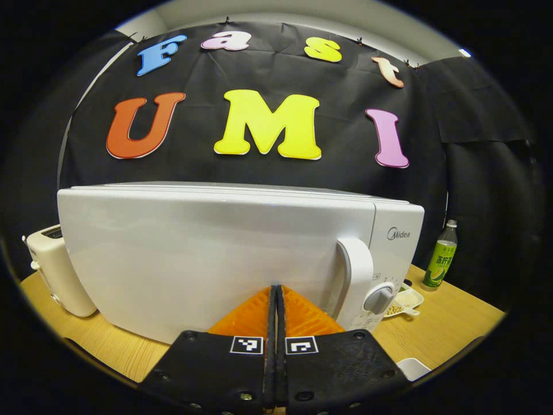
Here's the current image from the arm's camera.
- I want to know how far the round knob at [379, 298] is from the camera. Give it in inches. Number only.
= 5.8
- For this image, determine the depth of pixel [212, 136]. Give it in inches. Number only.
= 19.5
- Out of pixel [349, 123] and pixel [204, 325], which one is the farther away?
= pixel [349, 123]
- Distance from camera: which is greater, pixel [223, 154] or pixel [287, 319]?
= pixel [223, 154]
